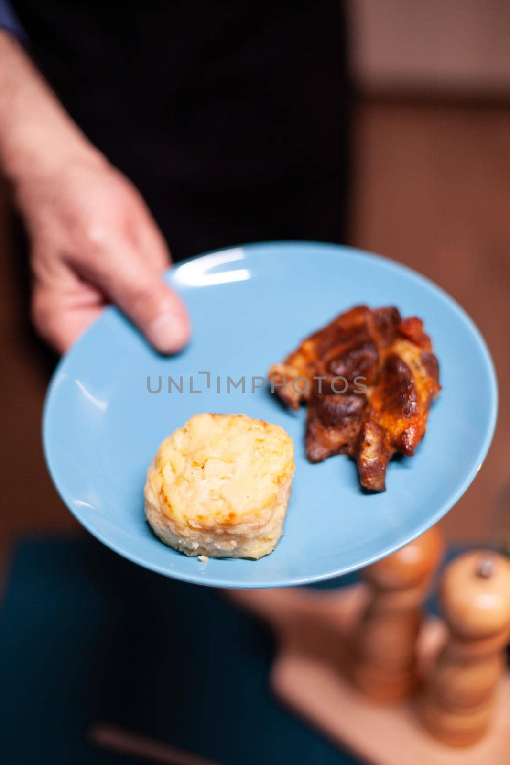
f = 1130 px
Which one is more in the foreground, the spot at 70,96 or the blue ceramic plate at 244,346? The blue ceramic plate at 244,346.
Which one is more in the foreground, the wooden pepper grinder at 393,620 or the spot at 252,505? The spot at 252,505.
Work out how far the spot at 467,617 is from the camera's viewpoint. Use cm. 64.0 cm.
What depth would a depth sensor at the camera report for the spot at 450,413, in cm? 66.0 cm.
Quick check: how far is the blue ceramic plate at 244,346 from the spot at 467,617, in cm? 21.9 cm.
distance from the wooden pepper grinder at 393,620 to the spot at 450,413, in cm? 14.5 cm.
